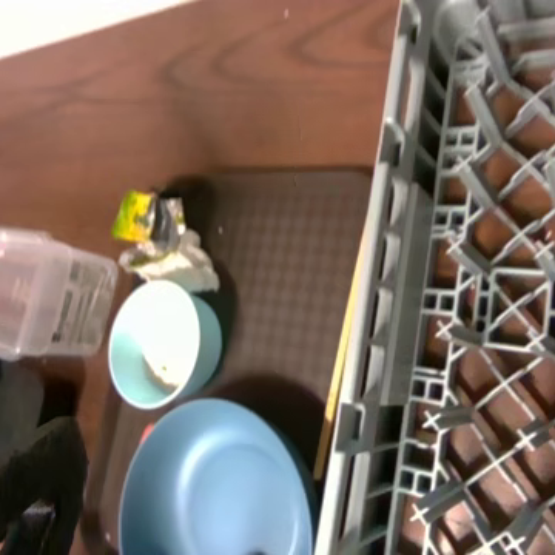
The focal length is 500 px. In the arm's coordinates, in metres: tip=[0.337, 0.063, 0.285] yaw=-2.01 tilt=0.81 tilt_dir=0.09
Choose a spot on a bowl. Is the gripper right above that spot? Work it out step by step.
Bowl: at (164, 329)
Going straight down, the gripper lands at: (542, 420)
Offset right in the image: about -0.351 m
Offset up in the image: about 0.080 m
Image right, in the arm's axes = (cos(yaw), sin(yaw)) = (cos(-2.01), sin(-2.01)) = (-0.425, -0.905)
Image up, in the arm's axes = (-sin(yaw), cos(yaw)) = (0.905, -0.425)
Move = offset right * image right + offset up * image up = -0.351 * (-0.425, -0.905) + 0.080 * (0.905, -0.425) = (0.222, 0.284) m
New position = tip + move = (0.337, 0.063) + (0.222, 0.284) = (0.559, 0.347) m
Length of the move = sqrt(0.222^2 + 0.284^2) = 0.360 m
Lined up (within 0.02 m)? 0.360 >= 0.02, so no
